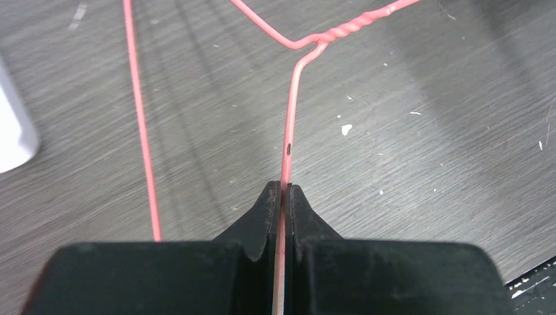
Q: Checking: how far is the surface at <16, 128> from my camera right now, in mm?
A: About 232 mm.
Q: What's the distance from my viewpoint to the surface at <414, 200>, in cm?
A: About 27.2 cm.
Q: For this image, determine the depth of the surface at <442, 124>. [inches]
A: About 10.8 in.
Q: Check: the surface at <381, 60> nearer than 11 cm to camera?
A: No.
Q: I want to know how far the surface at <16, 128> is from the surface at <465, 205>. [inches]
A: About 14.6 in.
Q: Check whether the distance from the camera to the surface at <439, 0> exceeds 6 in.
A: Yes.
